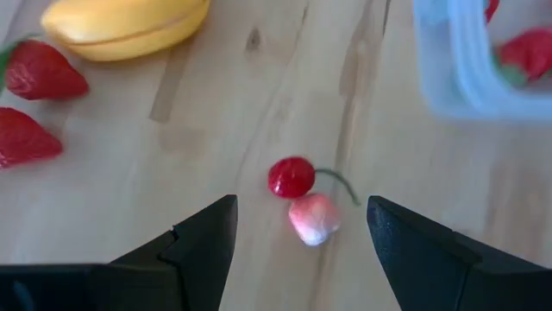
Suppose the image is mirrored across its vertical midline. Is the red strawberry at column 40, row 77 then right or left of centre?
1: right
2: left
1
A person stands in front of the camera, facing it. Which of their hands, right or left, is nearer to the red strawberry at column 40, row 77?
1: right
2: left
1
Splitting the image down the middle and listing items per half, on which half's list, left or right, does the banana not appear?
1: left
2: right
2
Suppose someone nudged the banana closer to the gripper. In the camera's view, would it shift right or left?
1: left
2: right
2
